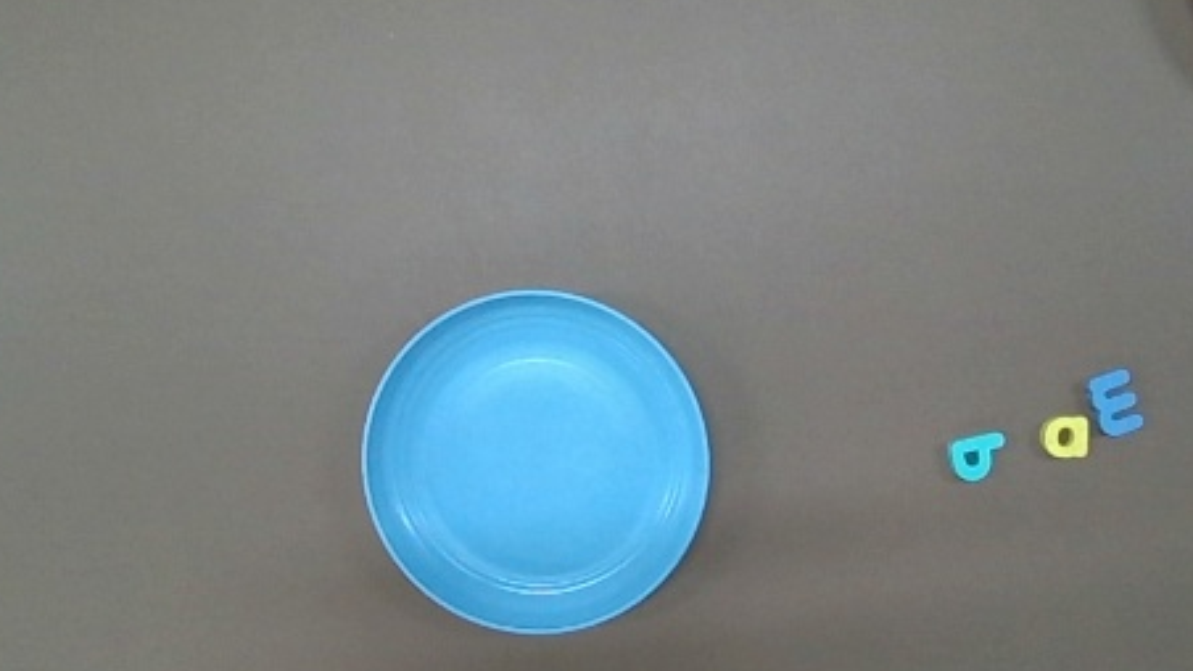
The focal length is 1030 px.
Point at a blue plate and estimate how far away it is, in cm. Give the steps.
Position in the image: (537, 450)
Edge pixels: (365, 462), (708, 462)
Size in the image = 708 - 365 = 343 px
Real size ~ 19.5 cm
Distance = focal length * real size / size in the image = 1030 * 19.5 / 343 = 58.6 cm
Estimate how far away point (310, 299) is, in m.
0.600
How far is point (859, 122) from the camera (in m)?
0.583
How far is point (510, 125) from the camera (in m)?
0.588
